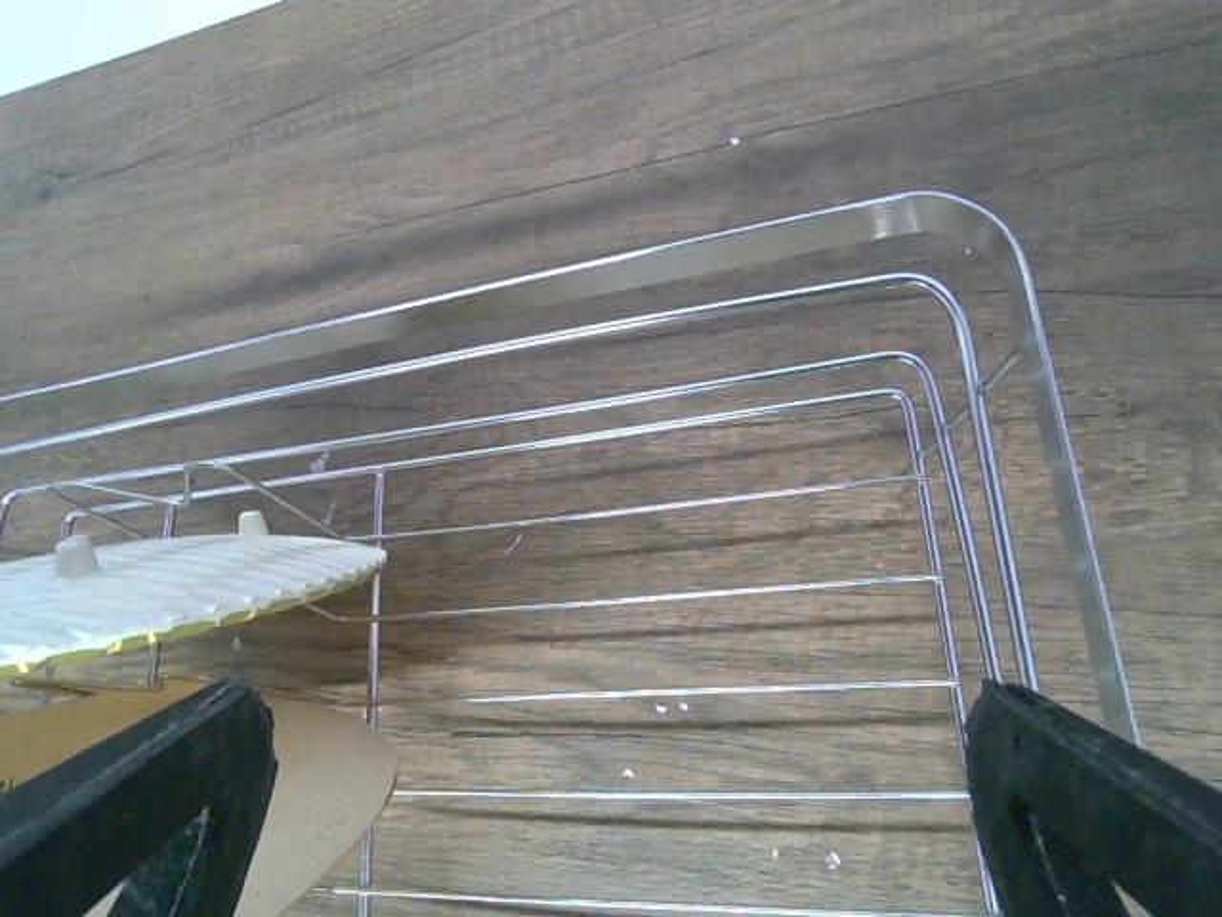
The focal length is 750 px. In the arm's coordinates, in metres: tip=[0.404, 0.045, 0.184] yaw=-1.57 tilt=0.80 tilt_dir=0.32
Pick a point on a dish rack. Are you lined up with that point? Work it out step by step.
Dish rack: pixel (728, 734)
Going straight down, the gripper lands at: (774, 711)
Gap right in the image ≈ -0.016 m
Gap up in the image ≈ -0.008 m
Image right, in the arm's axes = (cos(yaw), sin(yaw)) = (cos(-1.57), sin(-1.57)) = (0.001, -1.000)
Image up, in the arm's axes = (-sin(yaw), cos(yaw)) = (1.000, 0.001)
Move = gap right * image right + gap up * image up = -0.016 * (0.001, -1.000) + (-0.008) * (1.000, 0.001) = (-0.008, 0.016) m
New position = tip + move = (0.404, 0.045) + (-0.008, 0.016) = (0.396, 0.061) m
Length of the move = sqrt((-0.008)^2 + 0.016^2) = 0.018 m
Lined up (within 0.02 m)? 0.018 < 0.02, so yes
